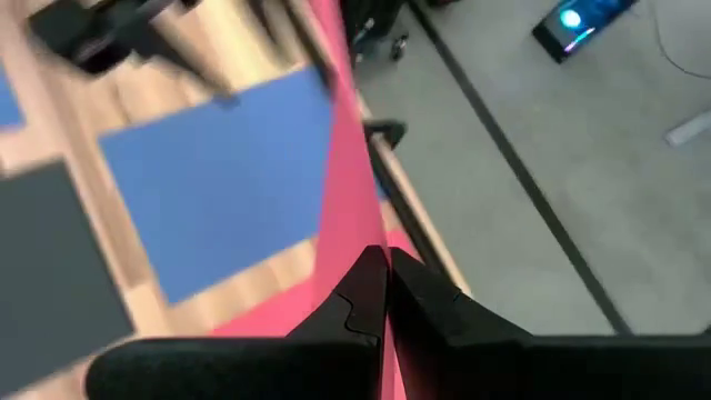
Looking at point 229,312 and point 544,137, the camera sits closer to point 229,312.
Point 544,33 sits 1.76 meters from the camera.
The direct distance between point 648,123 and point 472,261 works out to 1.28 meters.
